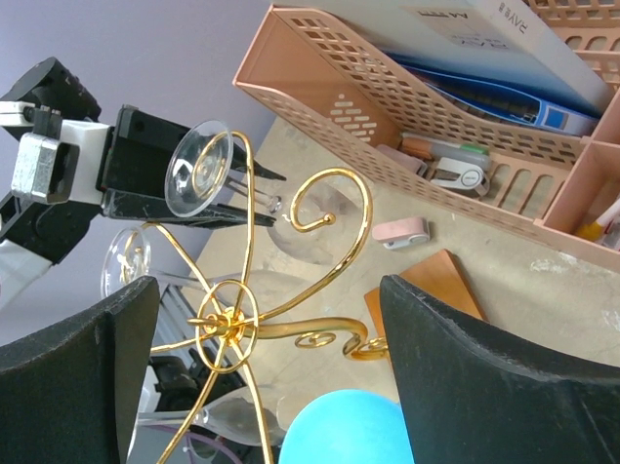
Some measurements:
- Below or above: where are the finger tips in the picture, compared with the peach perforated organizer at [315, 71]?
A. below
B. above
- A
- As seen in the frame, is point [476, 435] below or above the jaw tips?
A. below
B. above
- A
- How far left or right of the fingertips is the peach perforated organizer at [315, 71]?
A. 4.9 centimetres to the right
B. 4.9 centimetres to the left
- A
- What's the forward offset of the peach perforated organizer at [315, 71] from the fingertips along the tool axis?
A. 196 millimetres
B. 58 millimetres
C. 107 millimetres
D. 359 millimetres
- D
